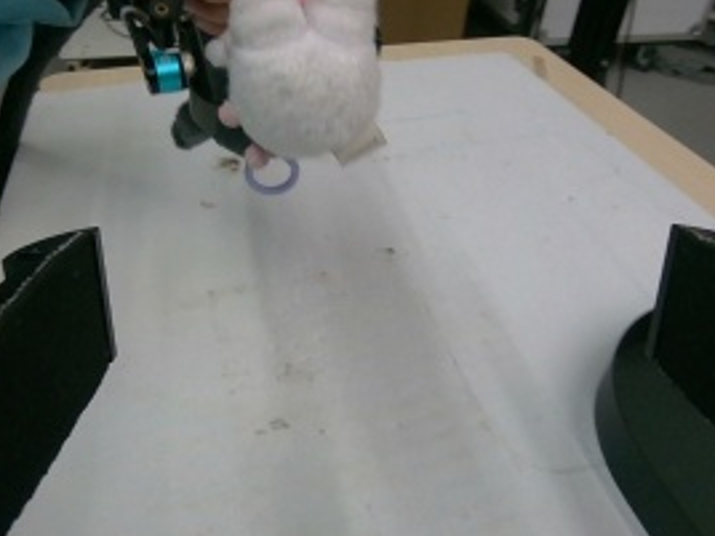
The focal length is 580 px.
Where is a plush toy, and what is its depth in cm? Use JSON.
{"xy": [294, 46], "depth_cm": 16.1}
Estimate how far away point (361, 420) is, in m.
0.286
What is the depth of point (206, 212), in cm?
41.5
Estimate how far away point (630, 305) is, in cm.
35.2
